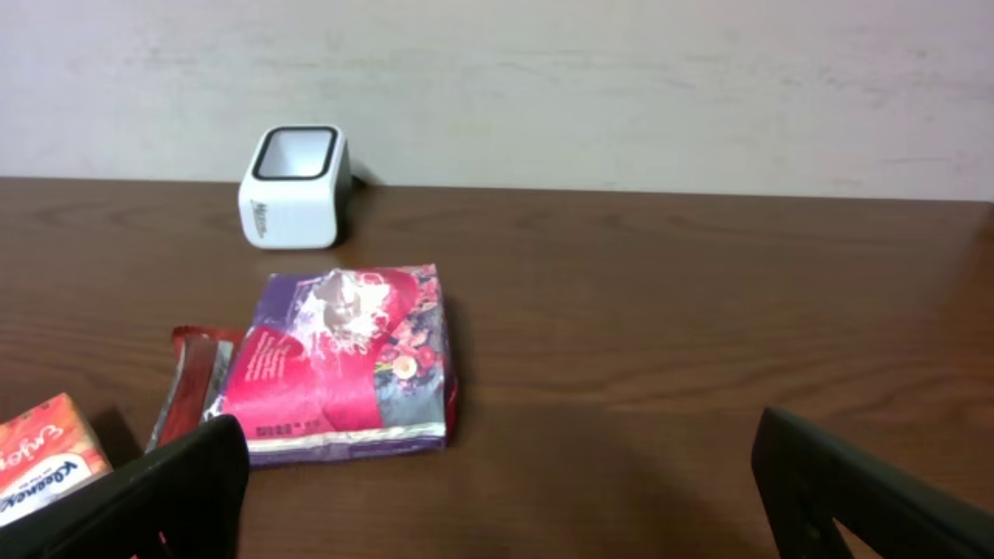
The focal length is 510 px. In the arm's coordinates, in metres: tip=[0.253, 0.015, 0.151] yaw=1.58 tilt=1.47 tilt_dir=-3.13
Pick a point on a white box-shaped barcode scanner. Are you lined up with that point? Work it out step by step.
White box-shaped barcode scanner: pixel (298, 177)
Where the gripper would land if it went straight down: below the image
Error right in the image ~ -0.181 m
Error up in the image ~ 0.377 m
Image right, in the arm's axes = (cos(yaw), sin(yaw)) = (cos(1.58), sin(1.58)) = (-0.009, 1.000)
Image up, in the arm's axes = (-sin(yaw), cos(yaw)) = (-1.000, -0.009)
Move = error right * image right + error up * image up = -0.181 * (-0.009, 1.000) + 0.377 * (-1.000, -0.009) = (-0.375, -0.184) m
Goal = tip + move = (0.253, 0.015) + (-0.375, -0.184) = (-0.122, -0.169) m
Distance to move = sqrt((-0.375)**2 + (-0.184)**2) = 0.418 m
Lined up (within 0.02 m)? 0.418 >= 0.02, so no
